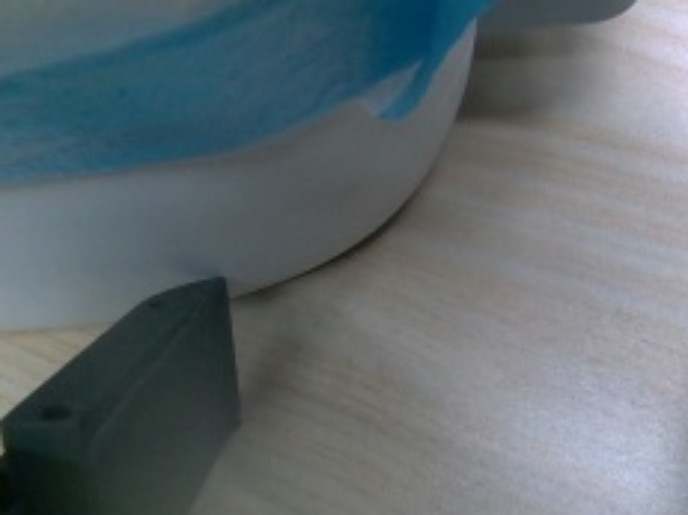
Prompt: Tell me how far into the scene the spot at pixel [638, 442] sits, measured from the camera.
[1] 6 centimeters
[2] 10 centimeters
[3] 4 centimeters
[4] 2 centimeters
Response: [2] 10 centimeters

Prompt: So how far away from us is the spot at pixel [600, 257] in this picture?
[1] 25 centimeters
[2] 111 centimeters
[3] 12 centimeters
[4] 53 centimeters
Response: [3] 12 centimeters

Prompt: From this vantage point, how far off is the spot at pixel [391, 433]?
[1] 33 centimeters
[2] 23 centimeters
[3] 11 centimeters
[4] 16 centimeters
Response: [3] 11 centimeters

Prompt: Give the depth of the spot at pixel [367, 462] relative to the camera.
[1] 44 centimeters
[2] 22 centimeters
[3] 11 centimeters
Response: [3] 11 centimeters

